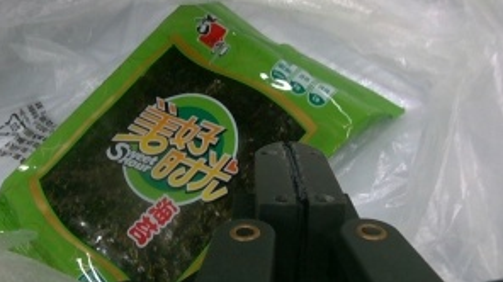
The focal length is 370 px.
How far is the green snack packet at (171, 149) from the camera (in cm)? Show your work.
Physical span ≈ 13.9 cm
Edges: (29, 256), (298, 54)
Span in pixels = sqrt((298 - 29)^2 + (256 - 54)^2) = 336 px
Depth = focal length * physical span / span in pixels = 370 * 13.9 / 336 = 15.3 cm
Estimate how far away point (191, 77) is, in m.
0.17
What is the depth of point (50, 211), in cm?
15.2
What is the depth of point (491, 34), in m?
0.17
